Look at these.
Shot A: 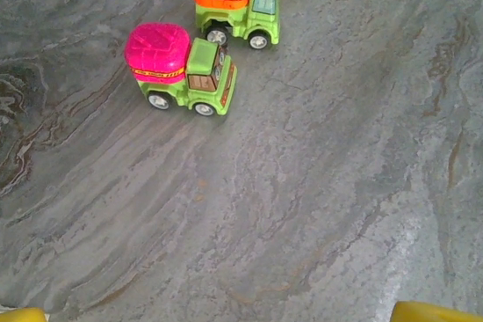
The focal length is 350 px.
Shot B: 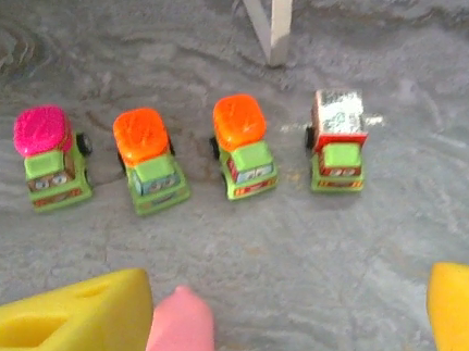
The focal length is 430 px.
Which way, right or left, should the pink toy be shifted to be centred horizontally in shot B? Right.
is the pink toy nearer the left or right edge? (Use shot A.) Left.
